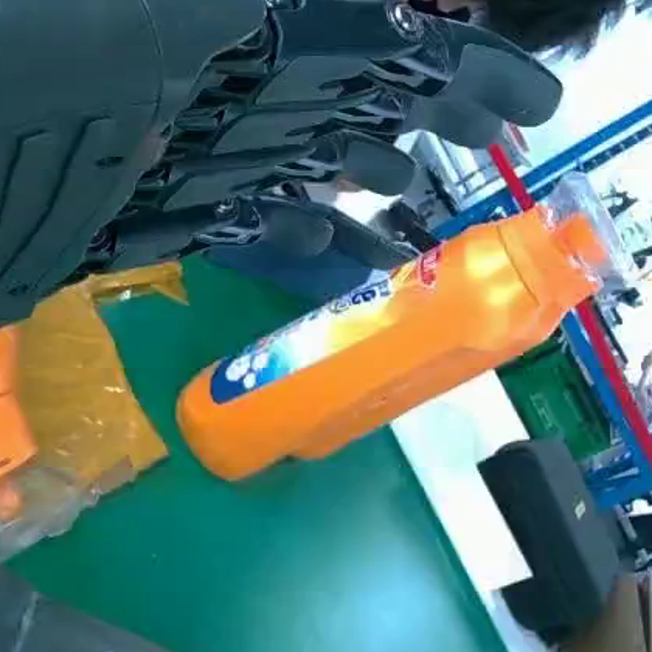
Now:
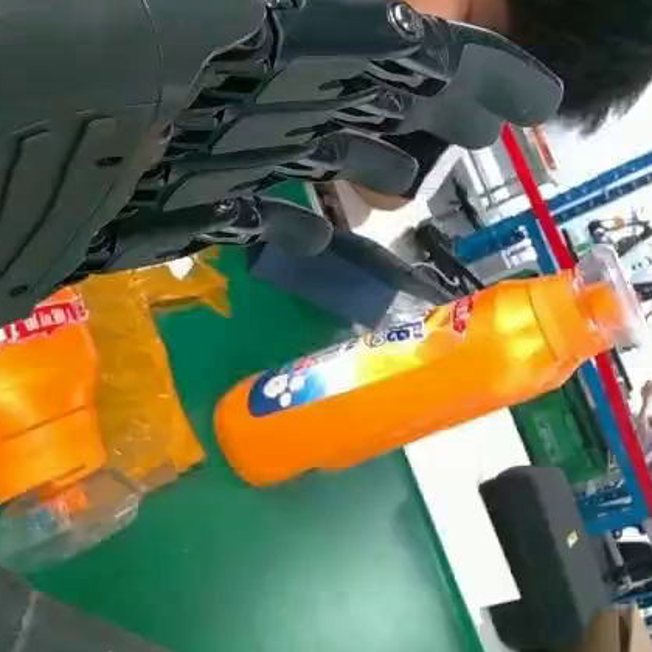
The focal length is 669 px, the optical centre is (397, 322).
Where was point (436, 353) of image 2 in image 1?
[406, 310]
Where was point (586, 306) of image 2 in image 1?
[563, 241]
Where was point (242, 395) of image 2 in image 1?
[204, 382]
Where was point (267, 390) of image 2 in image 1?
[230, 373]
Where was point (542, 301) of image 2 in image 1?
[515, 239]
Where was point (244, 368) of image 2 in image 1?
[208, 359]
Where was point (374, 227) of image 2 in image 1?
[343, 210]
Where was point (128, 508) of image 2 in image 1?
[67, 508]
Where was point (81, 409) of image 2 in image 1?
out of view
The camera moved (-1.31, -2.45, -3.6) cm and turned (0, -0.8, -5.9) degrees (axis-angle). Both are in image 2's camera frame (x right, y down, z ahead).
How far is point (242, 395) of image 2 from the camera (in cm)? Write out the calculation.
In image 1: (204, 382)
Lens distortion: small
Without the rotation = (204, 382) rotated by (0, 0.8, 5.9) degrees = (209, 362)
Parallax in x = 209 - 242 = -33 px
Pixels from centre = 209 - 397 = -188 px
Depth = (focal length · move right - pixels from centre · move ahead) / parallax = (669 · (-1.31) - (-188) · (-3.6)) / (-33) = (-876.39 - 676.8) / (-33) = -1553.19 / (-33) = 47.1 cm
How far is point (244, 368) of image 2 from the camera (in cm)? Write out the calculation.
In image 1: (208, 359)
Lens distortion: small
Without the rotation = (208, 359) rotated by (0, 0.8, 5.9) degrees = (215, 340)
Parallax in x = 215 - 244 = -29 px
Pixels from centre = 215 - 397 = -182 px
Depth = (focal length · move right - pixels from centre · move ahead) / parallax = (669 · (-1.31) - (-182) · (-3.6)) / (-29) = (-876.39 - 655.2) / (-29) = -1531.59 / (-29) = 52.8 cm
